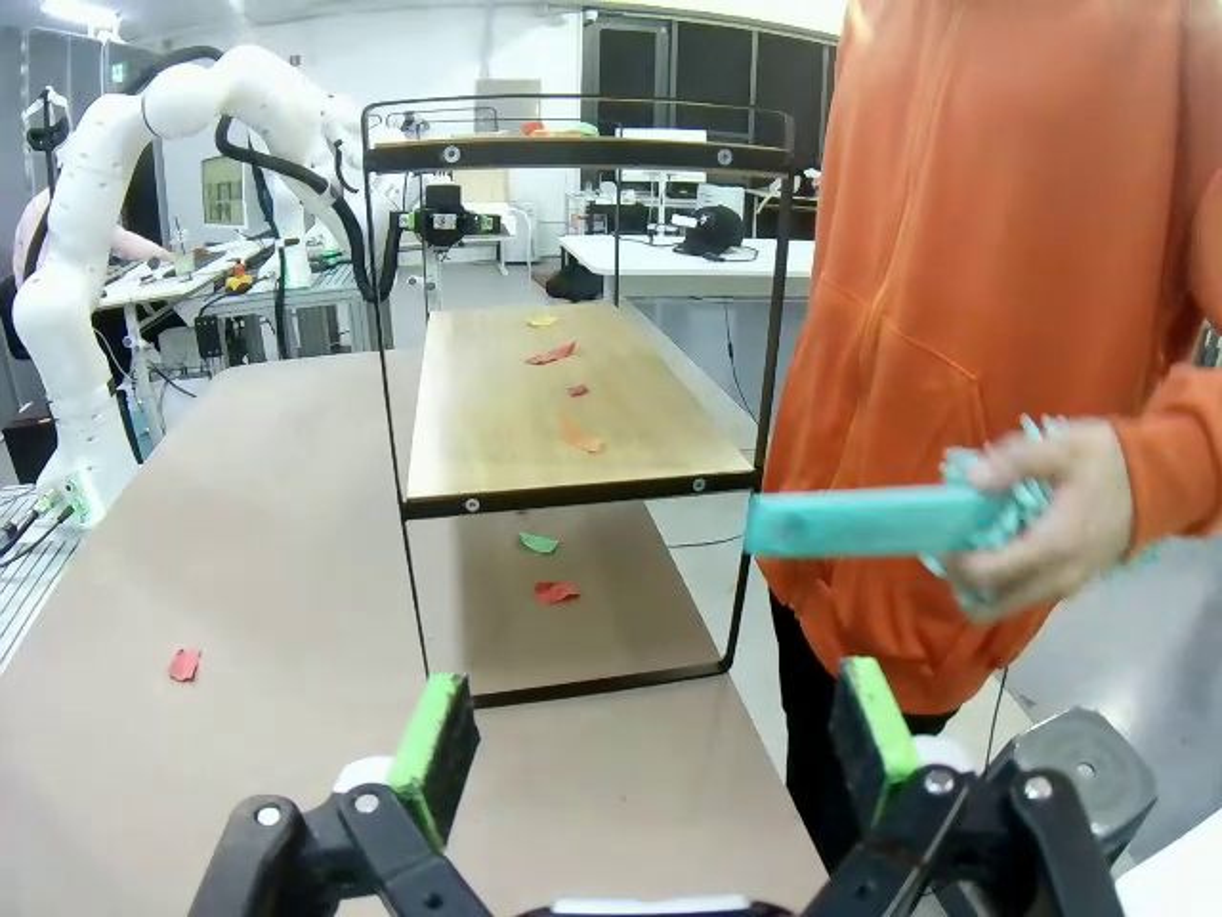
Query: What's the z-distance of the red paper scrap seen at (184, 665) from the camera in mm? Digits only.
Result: 440
